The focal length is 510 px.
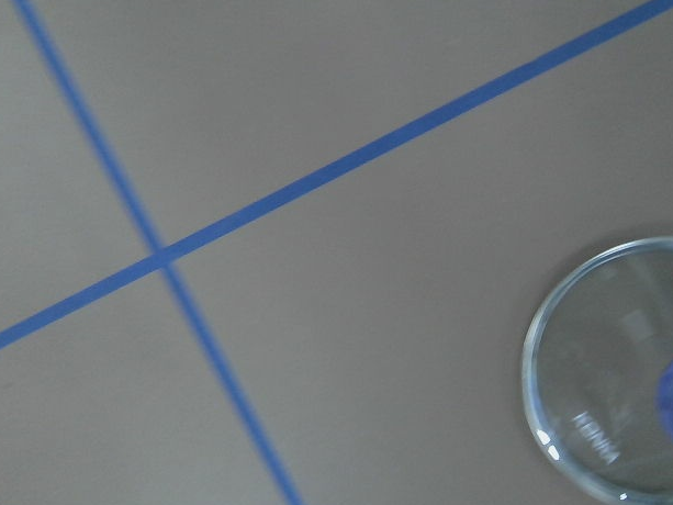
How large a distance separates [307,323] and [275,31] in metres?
0.190

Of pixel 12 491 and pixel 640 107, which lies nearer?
pixel 640 107

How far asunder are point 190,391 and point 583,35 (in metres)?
0.341

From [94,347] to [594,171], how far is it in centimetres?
34.7

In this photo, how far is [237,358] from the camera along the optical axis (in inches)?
13.39

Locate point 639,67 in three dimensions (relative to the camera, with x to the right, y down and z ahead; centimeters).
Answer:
(18.9, -11.5, 31.7)

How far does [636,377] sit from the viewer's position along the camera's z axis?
325mm

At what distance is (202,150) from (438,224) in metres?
0.161

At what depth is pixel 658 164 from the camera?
0.319m

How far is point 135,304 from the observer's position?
342 millimetres

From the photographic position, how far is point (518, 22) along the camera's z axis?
0.319 metres

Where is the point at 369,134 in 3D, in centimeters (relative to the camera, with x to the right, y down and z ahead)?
(2.1, -7.6, 32.8)

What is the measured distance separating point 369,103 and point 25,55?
0.755 ft

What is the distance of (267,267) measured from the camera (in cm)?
33.6

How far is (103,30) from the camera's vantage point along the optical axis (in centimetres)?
33.4

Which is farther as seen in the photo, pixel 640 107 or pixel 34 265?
pixel 34 265

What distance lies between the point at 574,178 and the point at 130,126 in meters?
0.289

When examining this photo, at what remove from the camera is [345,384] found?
1.105ft

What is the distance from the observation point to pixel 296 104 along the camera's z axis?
330 millimetres

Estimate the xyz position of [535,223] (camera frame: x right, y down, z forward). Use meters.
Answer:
(0.127, -0.019, 0.325)
